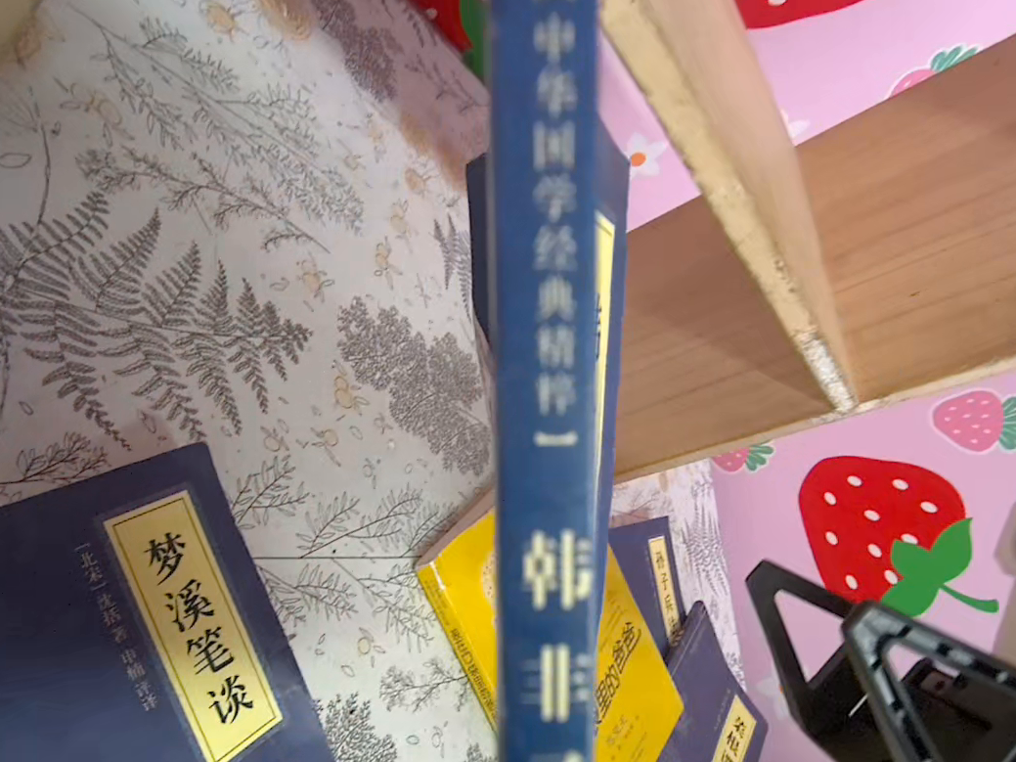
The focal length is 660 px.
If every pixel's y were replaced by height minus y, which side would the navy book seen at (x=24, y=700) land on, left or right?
left
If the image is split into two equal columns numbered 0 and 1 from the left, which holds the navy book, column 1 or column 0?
column 0
